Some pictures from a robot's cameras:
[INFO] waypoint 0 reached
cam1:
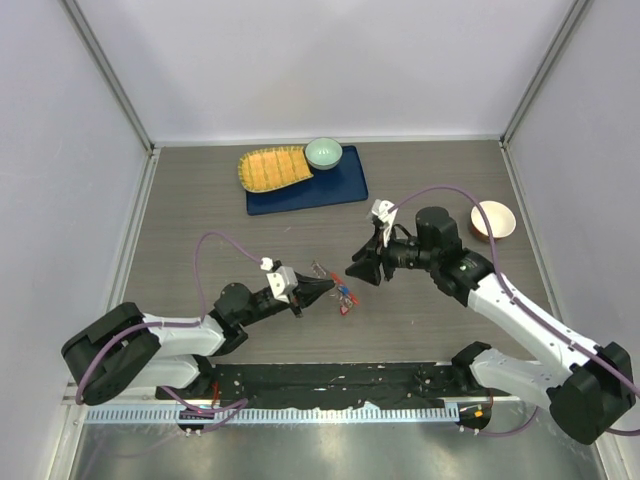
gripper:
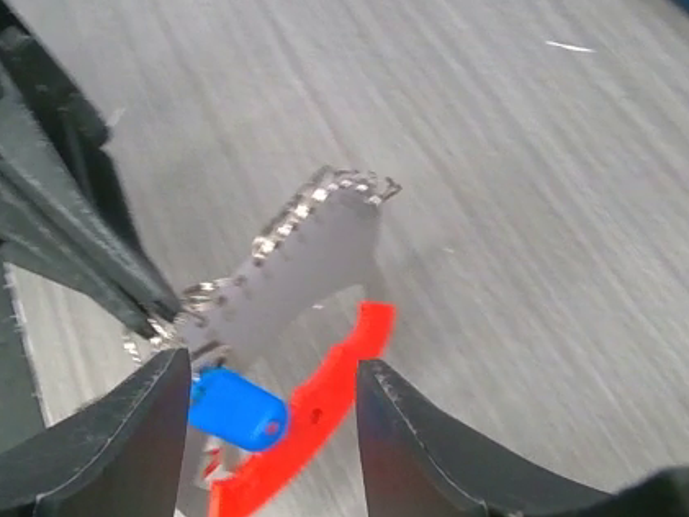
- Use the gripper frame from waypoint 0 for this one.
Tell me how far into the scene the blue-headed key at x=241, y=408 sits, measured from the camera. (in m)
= 0.202
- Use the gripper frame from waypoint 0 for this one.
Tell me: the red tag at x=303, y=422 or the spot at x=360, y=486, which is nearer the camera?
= red tag at x=303, y=422
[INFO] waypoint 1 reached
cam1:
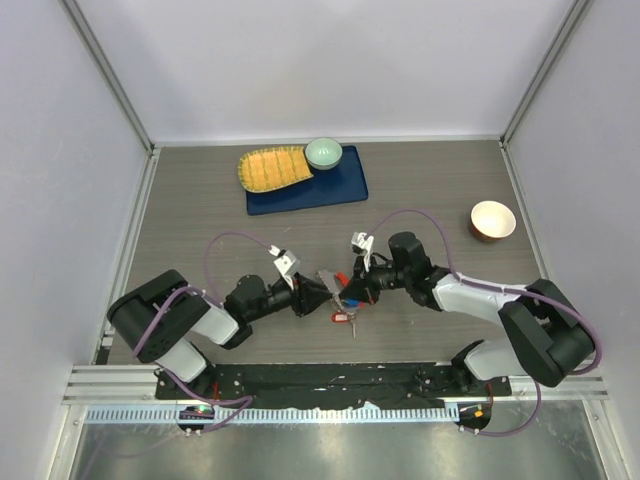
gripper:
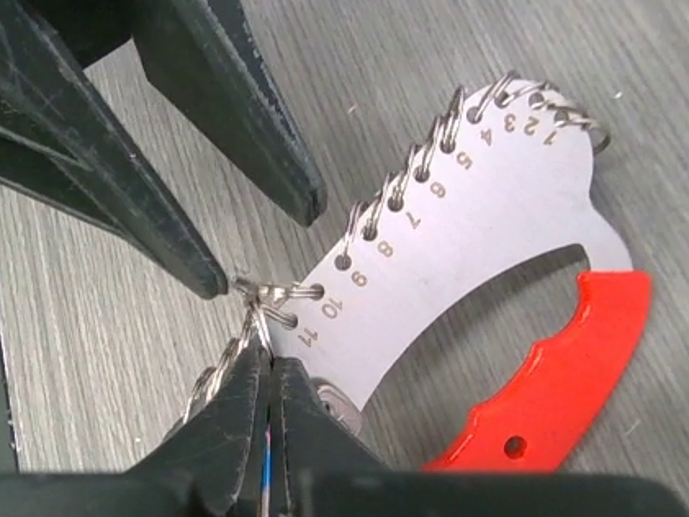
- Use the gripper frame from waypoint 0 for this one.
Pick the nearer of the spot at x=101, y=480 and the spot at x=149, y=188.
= spot at x=101, y=480
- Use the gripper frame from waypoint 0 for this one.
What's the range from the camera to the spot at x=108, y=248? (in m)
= 0.176
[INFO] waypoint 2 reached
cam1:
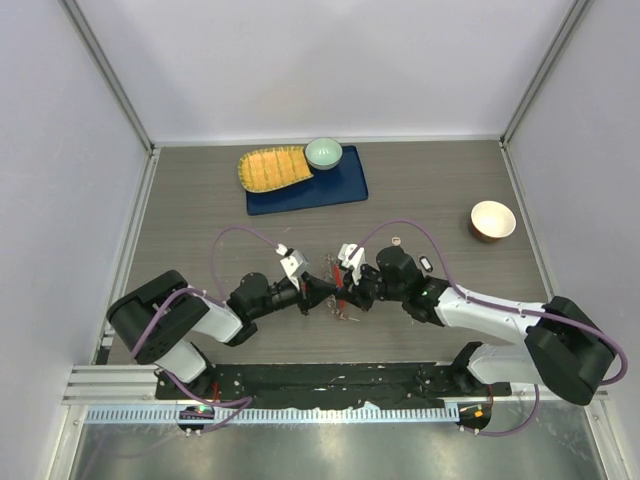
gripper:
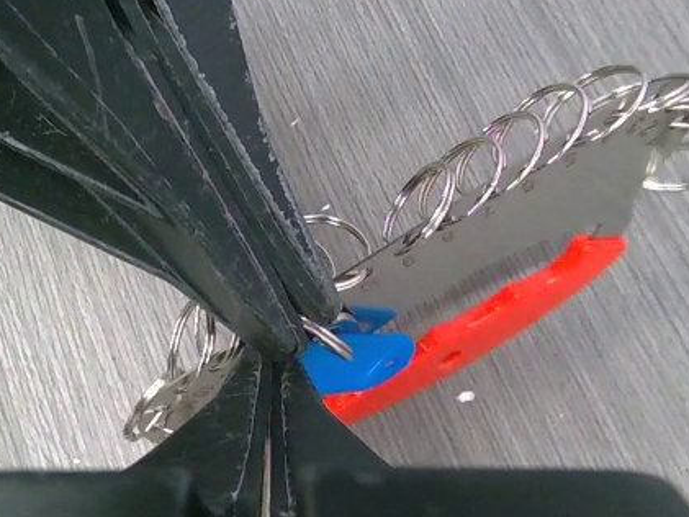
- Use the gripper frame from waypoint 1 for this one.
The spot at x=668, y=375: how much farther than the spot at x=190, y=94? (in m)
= 0.025
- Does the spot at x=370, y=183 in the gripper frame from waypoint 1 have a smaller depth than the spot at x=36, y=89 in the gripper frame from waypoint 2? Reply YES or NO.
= NO
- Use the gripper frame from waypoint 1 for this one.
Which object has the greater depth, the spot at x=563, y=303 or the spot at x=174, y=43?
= spot at x=563, y=303
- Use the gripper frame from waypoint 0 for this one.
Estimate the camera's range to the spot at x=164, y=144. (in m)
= 0.411
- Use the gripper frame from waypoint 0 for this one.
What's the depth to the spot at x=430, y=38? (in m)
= 0.412
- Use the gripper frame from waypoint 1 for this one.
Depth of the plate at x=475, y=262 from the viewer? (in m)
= 0.173
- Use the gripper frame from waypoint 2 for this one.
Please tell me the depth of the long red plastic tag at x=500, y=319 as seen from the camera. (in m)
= 0.179
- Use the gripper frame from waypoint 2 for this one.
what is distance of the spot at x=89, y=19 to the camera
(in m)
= 0.085
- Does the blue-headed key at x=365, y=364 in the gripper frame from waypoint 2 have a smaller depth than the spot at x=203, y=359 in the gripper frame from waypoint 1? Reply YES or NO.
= YES
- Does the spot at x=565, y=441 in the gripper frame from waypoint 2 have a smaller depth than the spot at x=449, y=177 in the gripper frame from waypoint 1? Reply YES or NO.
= NO
